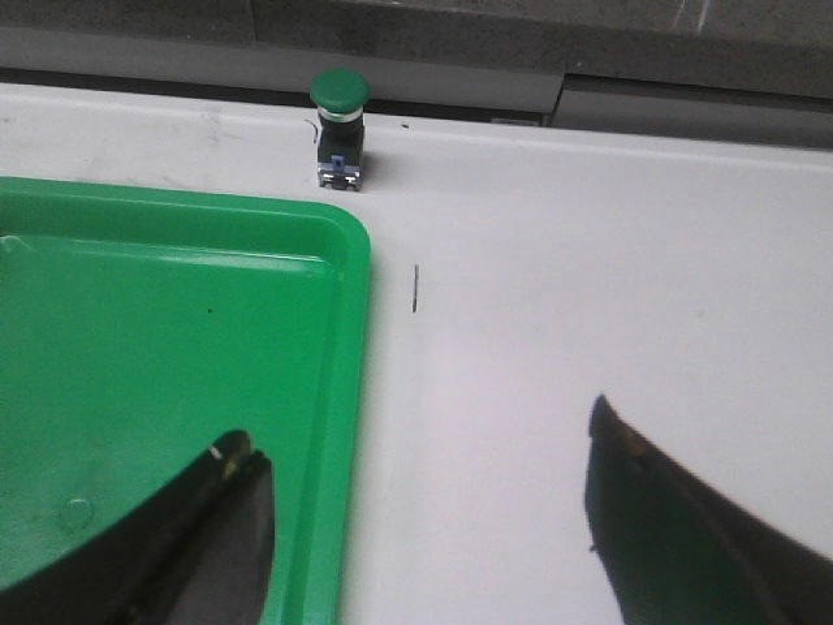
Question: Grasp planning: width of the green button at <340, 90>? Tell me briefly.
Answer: The green button at <340, 90> is roughly 4 centimetres across.

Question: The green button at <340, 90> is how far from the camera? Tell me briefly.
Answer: The estimated depth of the green button at <340, 90> from the camera is 40 centimetres.

